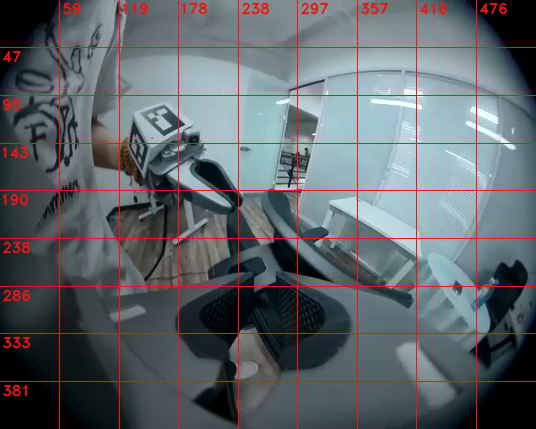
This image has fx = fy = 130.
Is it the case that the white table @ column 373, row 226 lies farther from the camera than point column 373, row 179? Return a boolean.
False
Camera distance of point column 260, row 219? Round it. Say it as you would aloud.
Two hundred thirty-five centimetres.
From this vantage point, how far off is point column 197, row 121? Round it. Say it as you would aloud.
One hundred seventy-eight centimetres.
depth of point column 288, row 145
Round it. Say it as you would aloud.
Three hundred twenty-three centimetres.
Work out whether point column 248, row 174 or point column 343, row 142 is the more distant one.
Point column 248, row 174.
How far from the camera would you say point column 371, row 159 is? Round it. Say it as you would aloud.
One hundred twenty-six centimetres.
